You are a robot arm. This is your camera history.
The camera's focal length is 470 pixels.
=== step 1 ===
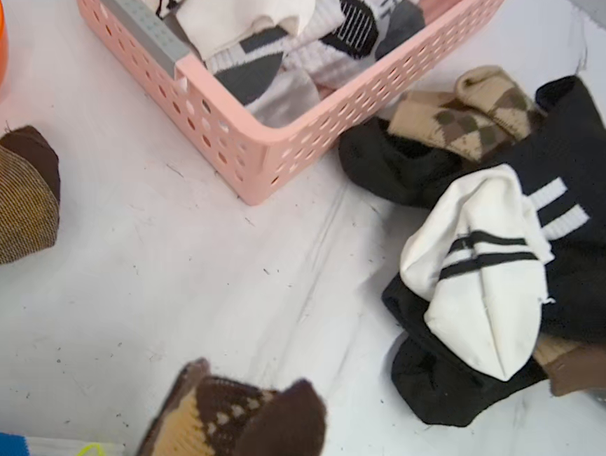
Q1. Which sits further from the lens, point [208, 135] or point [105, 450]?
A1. Point [208, 135].

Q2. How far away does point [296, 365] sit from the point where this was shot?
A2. 0.26 m.

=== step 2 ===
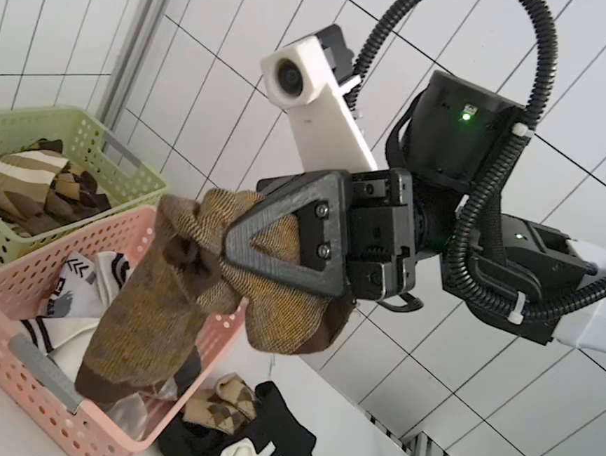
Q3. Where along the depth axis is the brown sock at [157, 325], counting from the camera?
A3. 0.25 m.

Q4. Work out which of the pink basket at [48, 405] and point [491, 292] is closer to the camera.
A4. Point [491, 292].

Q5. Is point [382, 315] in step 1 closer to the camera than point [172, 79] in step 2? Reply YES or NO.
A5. YES.

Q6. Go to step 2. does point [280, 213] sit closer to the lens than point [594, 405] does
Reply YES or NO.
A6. YES.

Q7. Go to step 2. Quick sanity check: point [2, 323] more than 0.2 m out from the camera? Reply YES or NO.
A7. YES.

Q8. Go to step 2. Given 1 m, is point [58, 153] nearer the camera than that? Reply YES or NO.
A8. YES.

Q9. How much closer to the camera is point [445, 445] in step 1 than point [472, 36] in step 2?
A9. 0.36 m.

